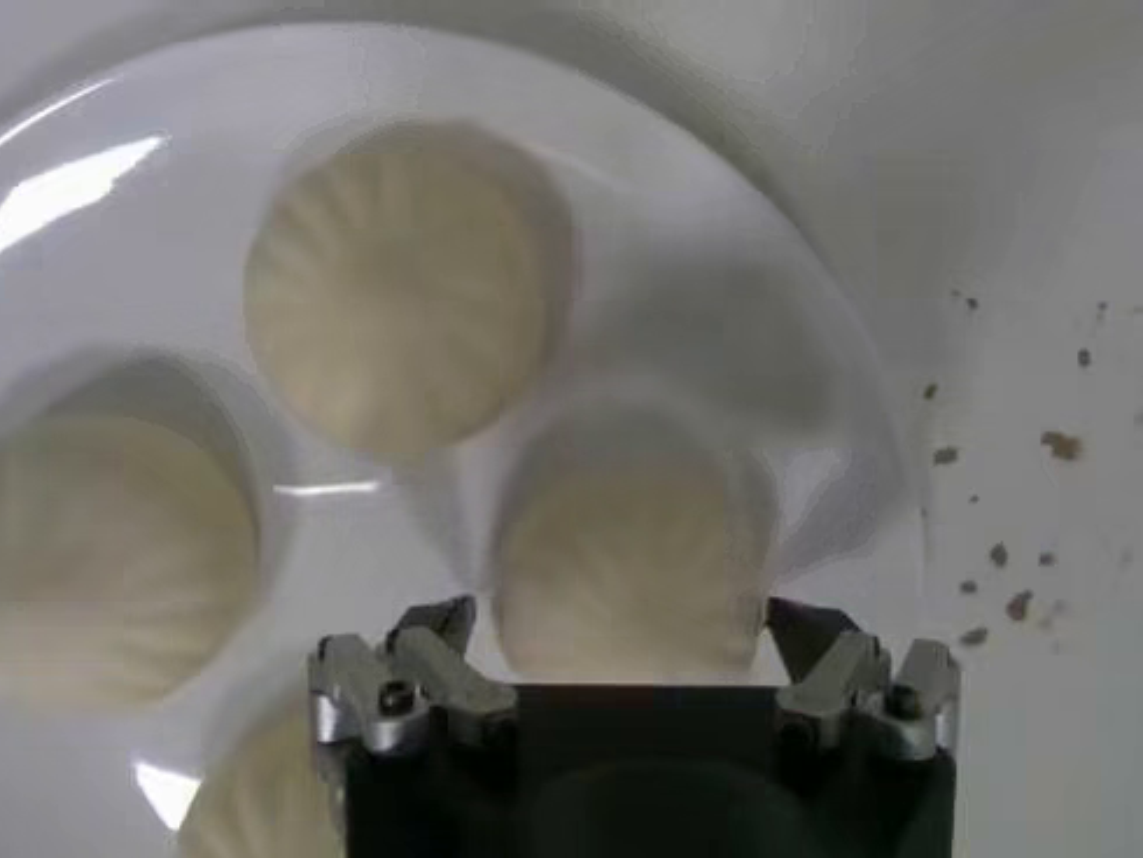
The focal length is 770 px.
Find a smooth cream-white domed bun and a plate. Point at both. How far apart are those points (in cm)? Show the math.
Smooth cream-white domed bun: pixel (89, 539), depth ≈ 19.7 cm
Plate: pixel (43, 297), depth ≈ 20.8 cm
Difference across the image ≈ 6.8 cm
Depth difference = 20.8 − 19.7 = 1.1 cm
Distance = √(difference across the image² + depth difference²) = √(6.8² + 1.1²) = 6.9 cm
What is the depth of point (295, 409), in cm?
20.8
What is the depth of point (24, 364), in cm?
21.0
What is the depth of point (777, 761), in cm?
14.7
